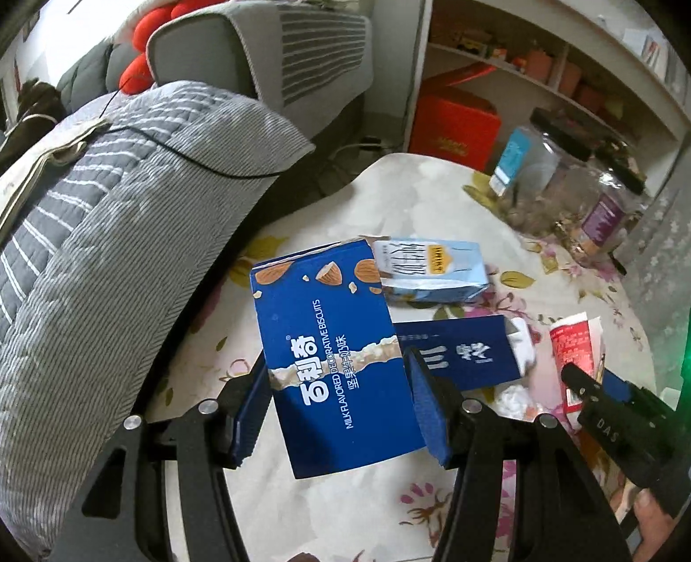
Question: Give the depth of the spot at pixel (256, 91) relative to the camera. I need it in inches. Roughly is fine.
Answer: Approx. 12 in.

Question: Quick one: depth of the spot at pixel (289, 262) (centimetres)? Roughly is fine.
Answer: Approx. 12 cm.

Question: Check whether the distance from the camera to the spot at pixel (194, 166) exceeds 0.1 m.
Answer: Yes.

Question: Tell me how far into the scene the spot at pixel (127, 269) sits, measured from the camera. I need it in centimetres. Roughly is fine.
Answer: Approx. 15 cm.

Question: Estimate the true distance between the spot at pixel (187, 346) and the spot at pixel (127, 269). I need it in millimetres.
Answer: Approx. 86 mm.

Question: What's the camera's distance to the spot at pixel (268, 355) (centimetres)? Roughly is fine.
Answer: Approx. 10 cm.

